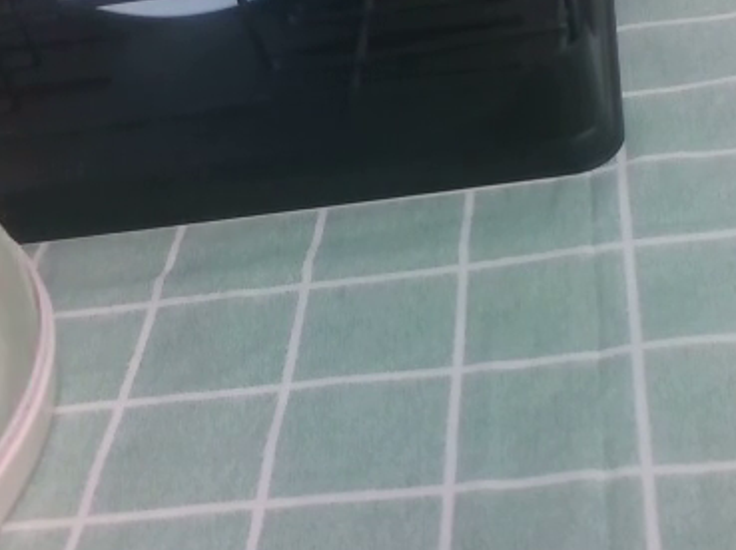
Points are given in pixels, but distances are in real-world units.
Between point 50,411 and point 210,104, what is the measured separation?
11.8 centimetres

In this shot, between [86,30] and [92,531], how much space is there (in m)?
0.232

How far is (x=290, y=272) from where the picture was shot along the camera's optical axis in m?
0.358

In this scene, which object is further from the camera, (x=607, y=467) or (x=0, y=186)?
(x=0, y=186)

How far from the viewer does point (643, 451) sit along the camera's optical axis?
274 mm

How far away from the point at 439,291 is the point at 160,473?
0.293 feet

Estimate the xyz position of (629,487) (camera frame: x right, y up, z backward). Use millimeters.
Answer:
(58, -48, -266)

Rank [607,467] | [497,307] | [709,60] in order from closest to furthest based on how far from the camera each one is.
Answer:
[607,467] < [497,307] < [709,60]

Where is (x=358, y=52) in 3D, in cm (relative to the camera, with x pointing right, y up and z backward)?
(-0.3, 7.5, -40.6)

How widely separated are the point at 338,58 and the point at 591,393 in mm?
165

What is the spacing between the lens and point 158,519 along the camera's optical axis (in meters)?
0.297

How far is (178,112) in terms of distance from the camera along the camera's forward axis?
401 millimetres

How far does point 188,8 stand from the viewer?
0.451 m

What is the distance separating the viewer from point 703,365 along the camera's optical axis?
289 mm

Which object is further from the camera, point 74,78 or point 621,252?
point 74,78

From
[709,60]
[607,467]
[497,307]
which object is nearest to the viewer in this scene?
[607,467]

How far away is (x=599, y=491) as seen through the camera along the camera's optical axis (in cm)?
26.7

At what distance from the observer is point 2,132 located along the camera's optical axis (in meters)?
0.418

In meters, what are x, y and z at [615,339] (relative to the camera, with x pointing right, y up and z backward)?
(0.063, -0.017, -0.303)

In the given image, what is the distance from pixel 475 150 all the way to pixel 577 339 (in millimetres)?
80

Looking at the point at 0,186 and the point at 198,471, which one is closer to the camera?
the point at 198,471

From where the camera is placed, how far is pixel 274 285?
0.355 metres

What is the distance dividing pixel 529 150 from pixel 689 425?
0.112 metres
